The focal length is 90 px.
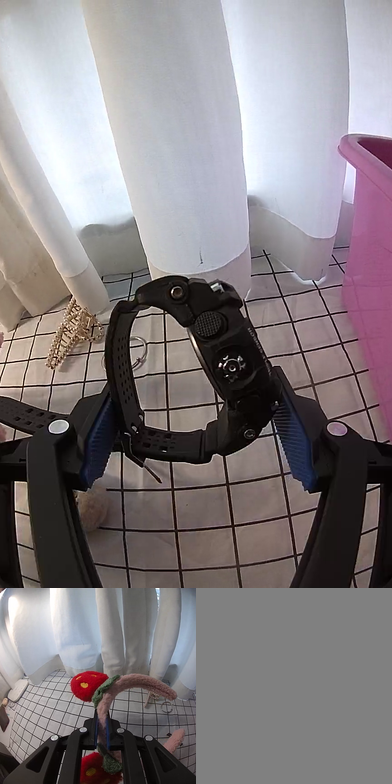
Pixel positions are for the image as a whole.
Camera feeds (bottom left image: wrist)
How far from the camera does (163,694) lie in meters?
0.134

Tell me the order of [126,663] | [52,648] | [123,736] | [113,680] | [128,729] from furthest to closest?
[52,648] > [126,663] > [128,729] > [113,680] > [123,736]

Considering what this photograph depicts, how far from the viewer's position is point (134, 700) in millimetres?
283

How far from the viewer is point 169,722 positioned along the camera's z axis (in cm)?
20.9

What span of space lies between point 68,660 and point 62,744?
0.937ft

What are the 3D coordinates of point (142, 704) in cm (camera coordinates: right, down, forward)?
(14.1, 5.8, 26.9)

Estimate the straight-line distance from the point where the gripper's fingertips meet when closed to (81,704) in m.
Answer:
0.172

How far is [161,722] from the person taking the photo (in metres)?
0.216

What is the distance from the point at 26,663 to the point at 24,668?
25mm

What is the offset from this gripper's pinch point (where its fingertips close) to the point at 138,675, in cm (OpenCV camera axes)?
(5.7, -5.6, 0.5)

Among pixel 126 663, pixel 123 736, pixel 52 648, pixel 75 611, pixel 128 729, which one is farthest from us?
pixel 52 648

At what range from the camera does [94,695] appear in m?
0.115

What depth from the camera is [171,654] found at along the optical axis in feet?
0.604

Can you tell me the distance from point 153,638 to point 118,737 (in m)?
0.266

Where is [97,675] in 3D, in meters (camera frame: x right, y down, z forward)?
(0.000, -0.016, 0.143)

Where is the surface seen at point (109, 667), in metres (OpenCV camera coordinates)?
(0.036, -0.059, 0.284)

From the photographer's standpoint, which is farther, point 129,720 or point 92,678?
point 129,720

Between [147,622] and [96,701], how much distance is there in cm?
24.1

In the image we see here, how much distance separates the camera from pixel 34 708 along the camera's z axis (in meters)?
0.291

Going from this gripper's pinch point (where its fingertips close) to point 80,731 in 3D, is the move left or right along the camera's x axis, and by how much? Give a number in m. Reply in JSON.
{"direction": "left", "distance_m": 0.021}

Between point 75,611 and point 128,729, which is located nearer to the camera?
point 75,611

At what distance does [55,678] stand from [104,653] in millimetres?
253

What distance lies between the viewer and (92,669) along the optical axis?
1.045 feet

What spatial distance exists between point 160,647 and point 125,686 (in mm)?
180

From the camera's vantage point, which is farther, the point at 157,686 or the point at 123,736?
the point at 157,686

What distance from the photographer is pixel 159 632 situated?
0.572ft

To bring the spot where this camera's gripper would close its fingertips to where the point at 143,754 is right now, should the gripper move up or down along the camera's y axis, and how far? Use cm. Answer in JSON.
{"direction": "down", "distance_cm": 1.7}
